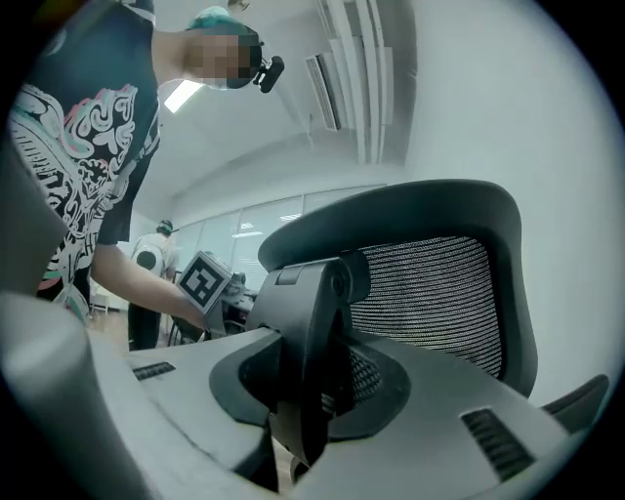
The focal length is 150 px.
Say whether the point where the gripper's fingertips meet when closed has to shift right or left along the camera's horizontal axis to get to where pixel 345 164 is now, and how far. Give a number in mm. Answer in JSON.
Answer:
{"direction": "right", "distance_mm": 468}

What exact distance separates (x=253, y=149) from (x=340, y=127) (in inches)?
62.56

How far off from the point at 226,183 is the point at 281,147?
4.445 feet

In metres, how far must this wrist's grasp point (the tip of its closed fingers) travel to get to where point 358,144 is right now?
2.017

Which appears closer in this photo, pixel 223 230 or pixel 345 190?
pixel 345 190

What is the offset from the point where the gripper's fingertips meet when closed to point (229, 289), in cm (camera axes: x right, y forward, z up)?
(-11.5, 8.9, -0.8)

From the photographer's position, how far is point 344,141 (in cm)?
205.0

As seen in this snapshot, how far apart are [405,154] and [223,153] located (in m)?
2.956

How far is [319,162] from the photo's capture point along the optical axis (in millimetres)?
2028

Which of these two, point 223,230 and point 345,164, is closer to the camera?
point 345,164

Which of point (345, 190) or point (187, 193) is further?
point (187, 193)

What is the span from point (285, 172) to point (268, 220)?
860 millimetres

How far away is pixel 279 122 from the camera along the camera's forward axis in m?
1.806

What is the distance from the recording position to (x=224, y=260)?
203.0 centimetres

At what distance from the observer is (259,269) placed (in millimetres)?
1789

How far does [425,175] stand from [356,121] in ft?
2.972

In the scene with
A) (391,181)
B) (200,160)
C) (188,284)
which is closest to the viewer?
(188,284)

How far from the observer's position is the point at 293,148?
88.71 inches

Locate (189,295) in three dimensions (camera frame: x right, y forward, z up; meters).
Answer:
(-0.172, 0.167, -0.066)

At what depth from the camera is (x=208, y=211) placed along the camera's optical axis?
254.3 centimetres

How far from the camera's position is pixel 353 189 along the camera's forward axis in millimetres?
1737

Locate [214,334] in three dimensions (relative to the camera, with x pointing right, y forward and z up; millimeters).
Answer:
(-146, 178, -129)

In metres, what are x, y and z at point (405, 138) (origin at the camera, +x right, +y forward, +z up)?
(1.105, 1.331, 1.303)

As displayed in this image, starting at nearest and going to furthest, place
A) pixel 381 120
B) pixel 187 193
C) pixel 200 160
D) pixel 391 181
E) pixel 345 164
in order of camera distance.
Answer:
pixel 381 120 → pixel 391 181 → pixel 345 164 → pixel 200 160 → pixel 187 193

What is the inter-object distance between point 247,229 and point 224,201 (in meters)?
1.005

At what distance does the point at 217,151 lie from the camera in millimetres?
2148
